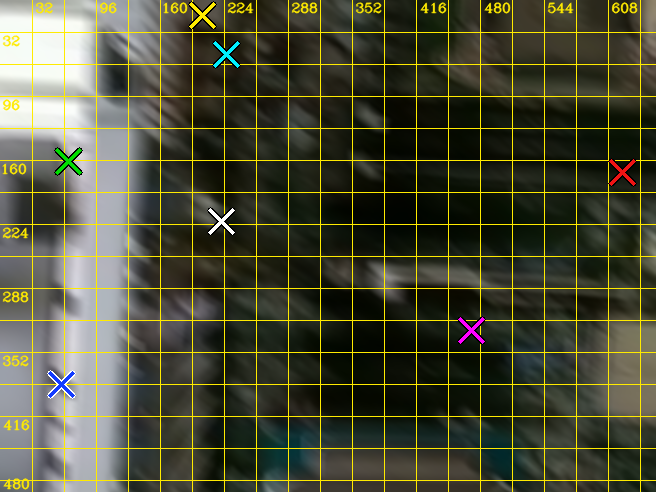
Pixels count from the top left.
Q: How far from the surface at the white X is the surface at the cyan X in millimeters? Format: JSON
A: {"answer_mm": 73}
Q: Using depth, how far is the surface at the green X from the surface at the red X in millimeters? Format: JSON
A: {"answer_mm": 256}
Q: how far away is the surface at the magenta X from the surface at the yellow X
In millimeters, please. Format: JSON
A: {"answer_mm": 179}
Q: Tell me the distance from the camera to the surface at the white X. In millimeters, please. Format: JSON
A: {"answer_mm": 403}
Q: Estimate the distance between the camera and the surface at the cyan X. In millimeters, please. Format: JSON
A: {"answer_mm": 405}
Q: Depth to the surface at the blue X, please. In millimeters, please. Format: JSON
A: {"answer_mm": 434}
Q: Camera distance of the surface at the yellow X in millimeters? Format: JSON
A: {"answer_mm": 385}
